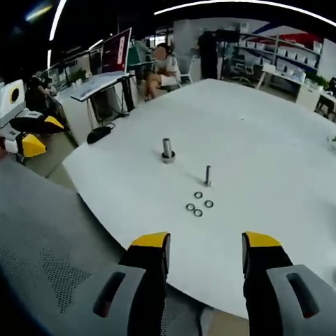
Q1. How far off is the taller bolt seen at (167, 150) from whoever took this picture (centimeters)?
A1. approximately 36.4 centimeters

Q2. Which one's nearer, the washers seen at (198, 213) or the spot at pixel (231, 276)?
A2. the spot at pixel (231, 276)

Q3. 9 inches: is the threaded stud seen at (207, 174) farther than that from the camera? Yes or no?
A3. yes

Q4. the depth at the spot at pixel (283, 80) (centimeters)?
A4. approximately 278.8 centimeters

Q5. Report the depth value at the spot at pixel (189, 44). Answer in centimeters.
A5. approximately 345.8 centimeters

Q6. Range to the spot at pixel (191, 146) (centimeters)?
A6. approximately 42.0 centimeters

